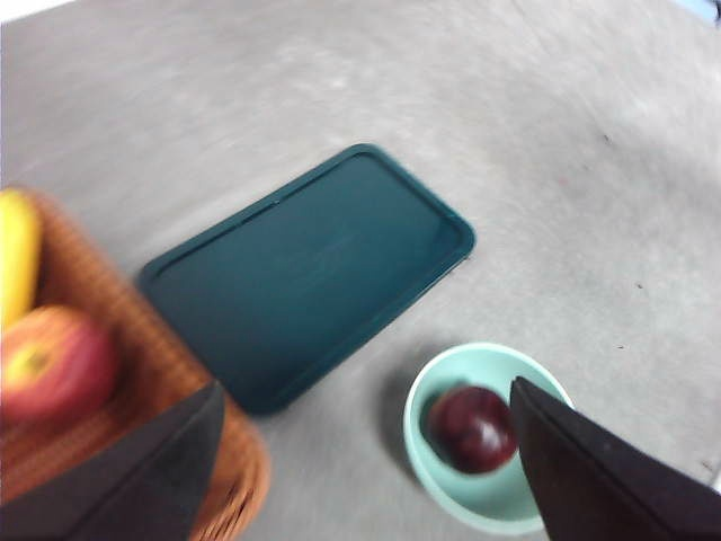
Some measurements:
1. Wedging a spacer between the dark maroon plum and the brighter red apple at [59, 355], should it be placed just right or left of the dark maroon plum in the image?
left
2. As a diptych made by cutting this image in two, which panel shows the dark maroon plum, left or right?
right
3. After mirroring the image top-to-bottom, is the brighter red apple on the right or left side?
left
